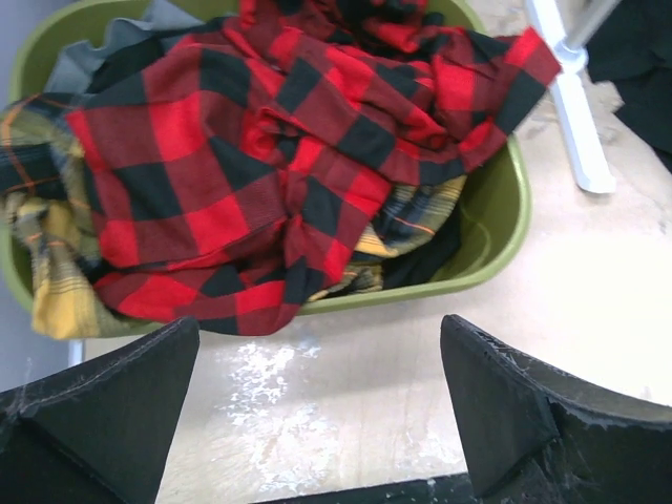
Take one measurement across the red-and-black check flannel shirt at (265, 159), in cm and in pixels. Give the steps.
Actual span ≈ 32.1 cm
Edges: (112, 263), (460, 28)
Span in the image = √((460 - 112)² + (263 - 28)²) = 420 px
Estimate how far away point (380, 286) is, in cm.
33.5
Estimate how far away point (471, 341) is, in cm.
11.6
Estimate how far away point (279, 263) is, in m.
0.288
